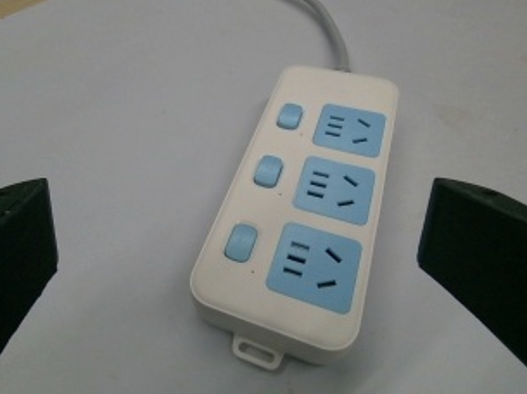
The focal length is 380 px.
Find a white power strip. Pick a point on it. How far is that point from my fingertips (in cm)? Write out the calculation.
Where the fingertips would meet: pixel (241, 211), depth ≈ 11.4 cm
White power strip: pixel (280, 272), depth ≈ 15.8 cm
Ahead = object depth - fingertip depth = 15.8 - 11.4 = 4.4 cm
Right of the fingertips ≈ 2.1 cm
Down from the fingertips ≈ 2.8 cm
Total distance = √(ahead² + right² + down²) = √(4.4² + 2.1² + 2.8²) = 5.6 cm
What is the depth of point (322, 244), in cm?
16.4
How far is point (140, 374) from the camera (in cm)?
16.8
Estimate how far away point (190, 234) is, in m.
0.208
